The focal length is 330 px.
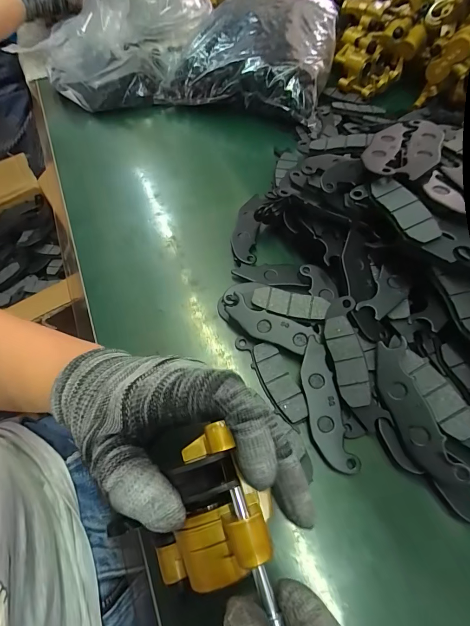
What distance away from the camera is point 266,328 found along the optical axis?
300 mm

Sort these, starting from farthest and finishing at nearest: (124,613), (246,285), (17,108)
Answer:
(17,108) → (246,285) → (124,613)

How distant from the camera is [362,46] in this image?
46.8 centimetres

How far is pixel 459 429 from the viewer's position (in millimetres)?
242

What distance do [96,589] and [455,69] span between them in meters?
0.644

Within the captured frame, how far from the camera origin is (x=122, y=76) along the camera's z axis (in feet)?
1.531

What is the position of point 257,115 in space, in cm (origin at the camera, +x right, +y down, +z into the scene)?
(3.2, -28.7, 47.8)

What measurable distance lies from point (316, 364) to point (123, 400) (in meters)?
0.172

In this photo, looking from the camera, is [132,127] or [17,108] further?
[17,108]

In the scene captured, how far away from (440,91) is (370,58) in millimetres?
107

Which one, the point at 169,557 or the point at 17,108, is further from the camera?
the point at 17,108

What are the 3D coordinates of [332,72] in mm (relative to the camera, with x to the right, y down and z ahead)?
(153, -381, 524)

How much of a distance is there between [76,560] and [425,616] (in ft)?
2.484

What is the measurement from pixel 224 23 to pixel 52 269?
454 mm

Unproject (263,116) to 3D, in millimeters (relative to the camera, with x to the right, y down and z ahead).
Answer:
(41, -283, 473)

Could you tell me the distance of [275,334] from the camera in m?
0.297

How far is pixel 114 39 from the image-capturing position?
47.6cm

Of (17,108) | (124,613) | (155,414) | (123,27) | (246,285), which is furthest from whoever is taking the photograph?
(17,108)

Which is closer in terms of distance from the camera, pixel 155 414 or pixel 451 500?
pixel 155 414

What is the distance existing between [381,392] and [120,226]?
1.055 feet

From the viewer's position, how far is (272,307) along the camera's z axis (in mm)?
305

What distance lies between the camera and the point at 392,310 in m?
0.282

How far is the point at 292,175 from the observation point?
1.083 ft
